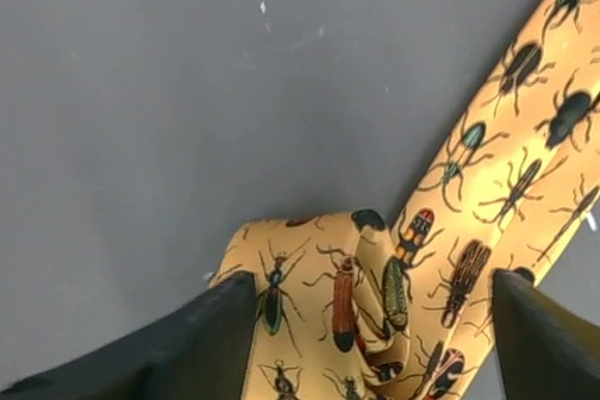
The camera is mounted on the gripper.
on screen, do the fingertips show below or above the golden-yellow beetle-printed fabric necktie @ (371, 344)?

Above.

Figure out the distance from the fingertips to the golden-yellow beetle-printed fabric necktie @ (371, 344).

About 2.8 centimeters.

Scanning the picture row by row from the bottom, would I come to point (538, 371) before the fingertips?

Yes.

